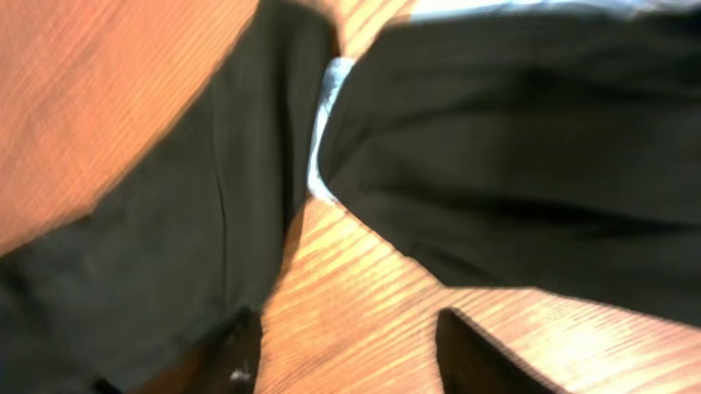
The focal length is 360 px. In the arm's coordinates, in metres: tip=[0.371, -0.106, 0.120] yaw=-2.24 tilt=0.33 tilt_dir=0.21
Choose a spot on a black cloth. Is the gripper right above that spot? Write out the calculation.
Black cloth: pixel (512, 141)
Spot straight below the gripper: (403, 208)
Error right in the image ~ 0.057 m
Error up in the image ~ 0.042 m
Image right, in the arm's axes = (cos(yaw), sin(yaw)) = (cos(-2.24), sin(-2.24)) = (-0.620, -0.784)
Image up, in the arm's axes = (-sin(yaw), cos(yaw)) = (0.784, -0.620)
Move = error right * image right + error up * image up = 0.057 * (-0.620, -0.784) + 0.042 * (0.784, -0.620) = (-0.002, -0.071) m
New position = tip + move = (0.371, -0.106) + (-0.002, -0.071) = (0.369, -0.177) m
Distance to move = sqrt((-0.002)**2 + (-0.071)**2) = 0.071 m
Lined up (within 0.02 m)? 0.071 >= 0.02, so no
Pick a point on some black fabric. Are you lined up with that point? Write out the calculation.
Black fabric: pixel (135, 279)
Spot straight below the gripper: (403, 208)
Error right in the image ~ -0.219 m
Error up in the image ~ -0.078 m
Image right, in the arm's axes = (cos(yaw), sin(yaw)) = (cos(-2.24), sin(-2.24)) = (-0.620, -0.784)
Image up, in the arm's axes = (-sin(yaw), cos(yaw)) = (0.784, -0.620)
Move = error right * image right + error up * image up = -0.219 * (-0.620, -0.784) + (-0.078) * (0.784, -0.620) = (0.075, 0.220) m
New position = tip + move = (0.371, -0.106) + (0.075, 0.220) = (0.446, 0.114) m
Distance to move = sqrt(0.075**2 + 0.220**2) = 0.232 m
Lined up (within 0.02 m)? 0.232 >= 0.02, so no
